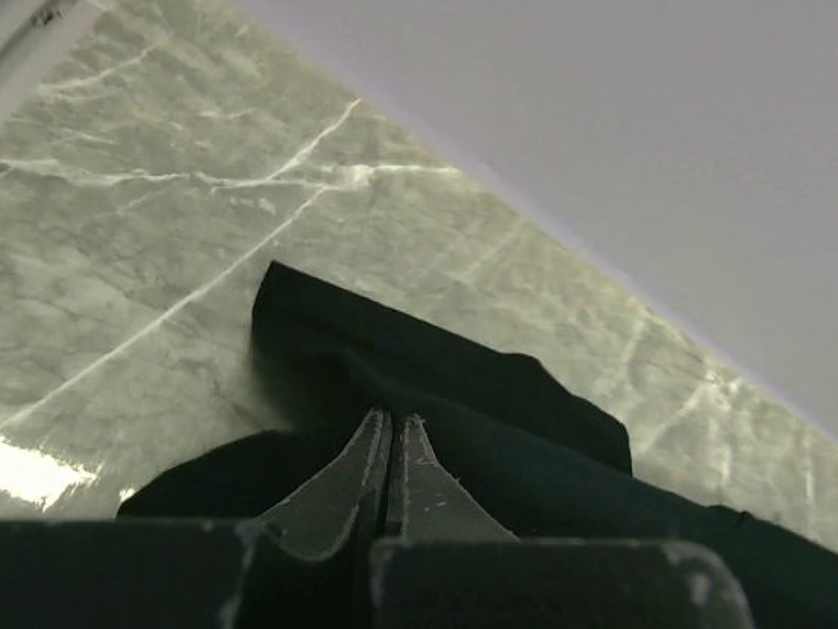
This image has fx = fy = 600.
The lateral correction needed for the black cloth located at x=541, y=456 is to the right.
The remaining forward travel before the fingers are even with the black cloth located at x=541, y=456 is 0.056 meters.
